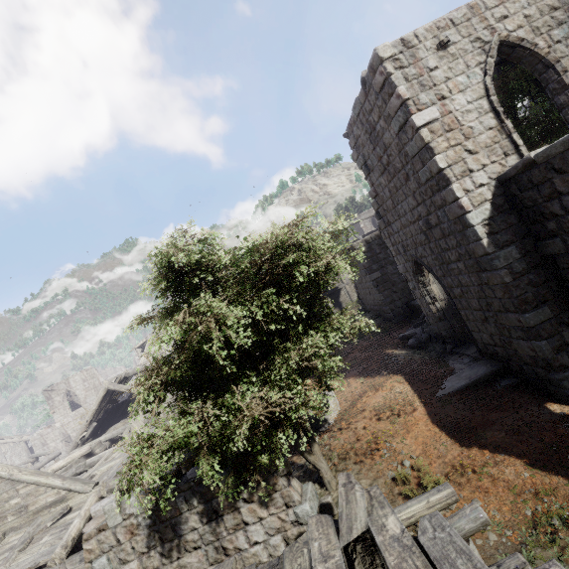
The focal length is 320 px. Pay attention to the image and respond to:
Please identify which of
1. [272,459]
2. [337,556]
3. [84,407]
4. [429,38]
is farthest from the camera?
[84,407]

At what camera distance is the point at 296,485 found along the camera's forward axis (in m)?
7.34

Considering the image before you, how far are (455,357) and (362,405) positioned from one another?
4218 mm

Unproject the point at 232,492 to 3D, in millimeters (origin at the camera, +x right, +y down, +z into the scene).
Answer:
(-1076, 4257, 6534)

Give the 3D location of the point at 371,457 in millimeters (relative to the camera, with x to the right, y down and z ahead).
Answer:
(2392, 4773, 8952)

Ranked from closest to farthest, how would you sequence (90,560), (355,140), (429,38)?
1. (90,560)
2. (429,38)
3. (355,140)

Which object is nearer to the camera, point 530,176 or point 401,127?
point 530,176

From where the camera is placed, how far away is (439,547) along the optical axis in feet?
13.3

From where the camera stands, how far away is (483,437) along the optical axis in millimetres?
8141

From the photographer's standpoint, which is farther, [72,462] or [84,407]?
[84,407]

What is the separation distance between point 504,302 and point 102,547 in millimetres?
11367

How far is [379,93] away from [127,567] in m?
13.5

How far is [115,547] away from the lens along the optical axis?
6.91m

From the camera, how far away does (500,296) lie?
8767mm

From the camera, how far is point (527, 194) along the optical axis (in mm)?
7832

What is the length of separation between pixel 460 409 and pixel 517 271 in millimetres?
4146

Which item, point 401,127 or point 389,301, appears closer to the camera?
point 401,127

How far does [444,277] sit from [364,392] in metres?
5.10

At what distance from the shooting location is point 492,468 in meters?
7.40

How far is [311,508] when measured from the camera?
690cm

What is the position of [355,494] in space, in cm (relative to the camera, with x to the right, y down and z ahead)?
(126, 372, 575)

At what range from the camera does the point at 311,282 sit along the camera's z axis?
7132 millimetres

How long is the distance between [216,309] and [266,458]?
368 cm
